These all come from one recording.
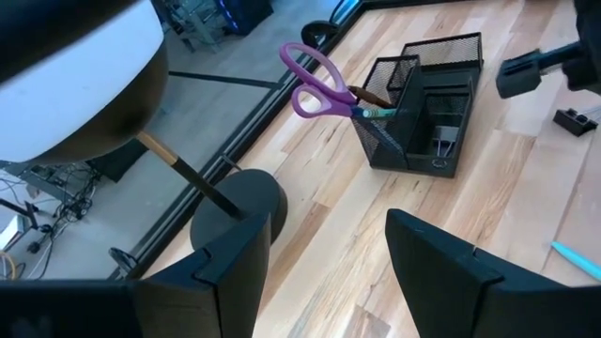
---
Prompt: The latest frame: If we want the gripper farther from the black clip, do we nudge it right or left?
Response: left

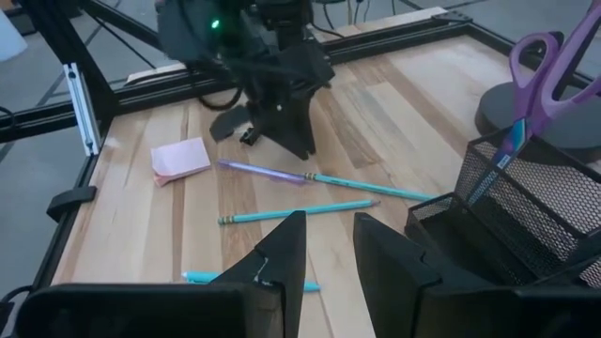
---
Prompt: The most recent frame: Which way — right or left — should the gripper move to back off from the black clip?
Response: right

